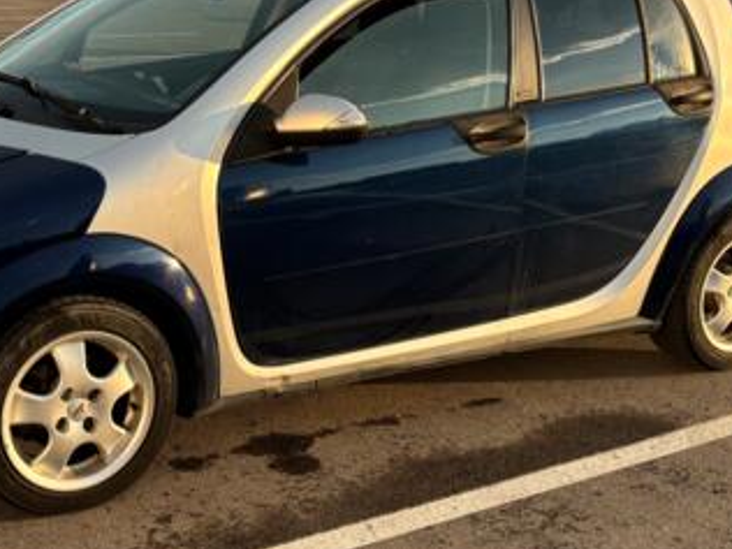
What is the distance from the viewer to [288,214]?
385cm

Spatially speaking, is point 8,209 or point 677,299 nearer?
point 8,209

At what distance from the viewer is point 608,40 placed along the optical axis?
4.80 meters

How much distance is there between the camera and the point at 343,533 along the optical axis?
3748mm

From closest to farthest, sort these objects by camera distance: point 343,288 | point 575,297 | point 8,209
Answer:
point 8,209 → point 343,288 → point 575,297

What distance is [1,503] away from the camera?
146 inches

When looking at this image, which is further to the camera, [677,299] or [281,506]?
[677,299]

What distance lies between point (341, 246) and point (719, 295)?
6.37 ft

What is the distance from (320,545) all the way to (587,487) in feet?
3.28

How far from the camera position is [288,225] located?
3855 millimetres

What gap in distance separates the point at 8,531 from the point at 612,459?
2.05 meters

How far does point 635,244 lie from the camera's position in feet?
16.0

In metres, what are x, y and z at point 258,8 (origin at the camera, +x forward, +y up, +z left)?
(4.23, 0.91, 0.36)

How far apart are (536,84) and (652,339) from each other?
1407mm

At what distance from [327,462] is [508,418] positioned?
813 mm

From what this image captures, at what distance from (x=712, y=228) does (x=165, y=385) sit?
7.89ft

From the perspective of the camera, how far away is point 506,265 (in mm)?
4450

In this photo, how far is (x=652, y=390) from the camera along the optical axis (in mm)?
5096

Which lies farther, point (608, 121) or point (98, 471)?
point (608, 121)

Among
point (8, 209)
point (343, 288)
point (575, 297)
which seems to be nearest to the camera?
point (8, 209)

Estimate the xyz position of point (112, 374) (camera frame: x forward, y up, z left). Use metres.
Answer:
(3.64, -0.30, 0.75)

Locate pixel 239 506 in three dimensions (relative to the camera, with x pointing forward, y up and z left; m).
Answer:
(3.85, -0.71, 0.39)

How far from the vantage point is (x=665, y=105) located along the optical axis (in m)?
4.91
